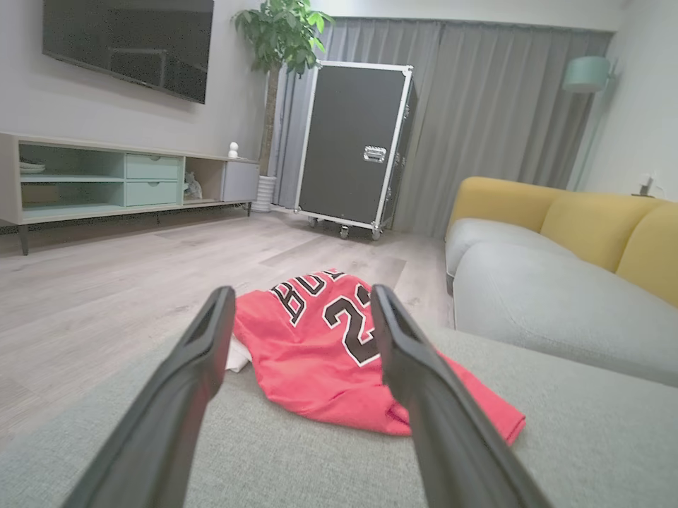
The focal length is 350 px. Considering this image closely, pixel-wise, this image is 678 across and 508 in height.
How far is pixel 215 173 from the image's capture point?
101.75 inches

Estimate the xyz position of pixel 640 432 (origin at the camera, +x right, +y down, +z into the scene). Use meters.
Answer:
(0.278, 0.165, 0.327)

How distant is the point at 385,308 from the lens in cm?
9.4

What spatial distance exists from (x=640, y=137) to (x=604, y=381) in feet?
8.427

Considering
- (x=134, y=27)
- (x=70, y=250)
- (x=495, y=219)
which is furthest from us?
(x=495, y=219)

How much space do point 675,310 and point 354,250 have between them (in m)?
1.763

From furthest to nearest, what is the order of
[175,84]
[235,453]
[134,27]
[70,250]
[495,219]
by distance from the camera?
[495,219]
[175,84]
[134,27]
[70,250]
[235,453]

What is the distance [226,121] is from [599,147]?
3046mm

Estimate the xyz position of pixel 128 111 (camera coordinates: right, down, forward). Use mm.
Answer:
(-1308, -892, 2033)

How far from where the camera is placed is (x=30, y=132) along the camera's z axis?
1.528 meters

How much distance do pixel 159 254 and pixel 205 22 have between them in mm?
1794

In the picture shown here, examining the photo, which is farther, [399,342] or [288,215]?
[288,215]

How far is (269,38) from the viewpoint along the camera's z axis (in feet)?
9.513

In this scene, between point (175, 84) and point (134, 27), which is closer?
point (134, 27)

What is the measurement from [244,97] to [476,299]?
296.7 centimetres

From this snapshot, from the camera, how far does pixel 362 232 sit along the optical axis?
3169 mm

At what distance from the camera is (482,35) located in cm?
337.9

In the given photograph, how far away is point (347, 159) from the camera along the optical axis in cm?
271.8

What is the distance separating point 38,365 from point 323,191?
2298 millimetres

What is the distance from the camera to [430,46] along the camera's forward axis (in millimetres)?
3494

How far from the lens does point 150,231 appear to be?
2032mm

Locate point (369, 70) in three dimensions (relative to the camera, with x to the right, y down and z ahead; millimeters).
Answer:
(216, -1324, 2561)

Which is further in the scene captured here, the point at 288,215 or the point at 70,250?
the point at 288,215
